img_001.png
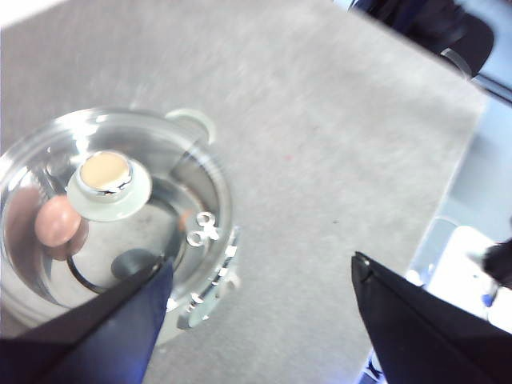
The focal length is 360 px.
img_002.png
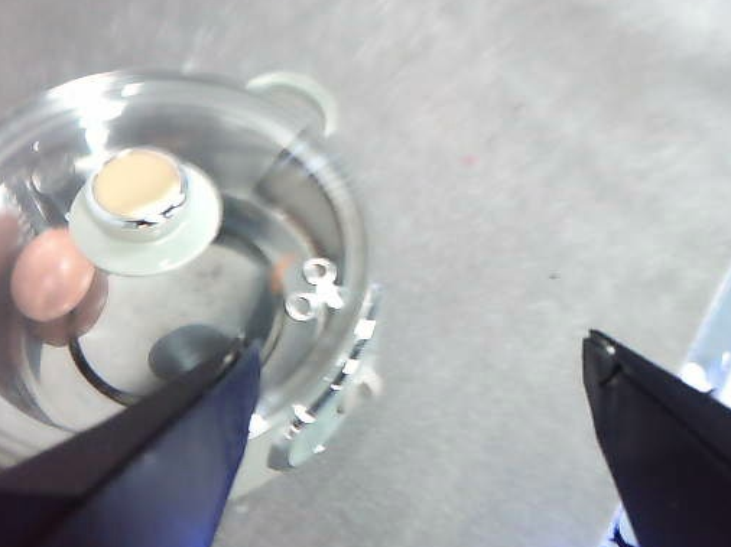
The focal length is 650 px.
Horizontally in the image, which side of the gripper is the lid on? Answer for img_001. left
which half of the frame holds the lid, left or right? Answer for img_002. left
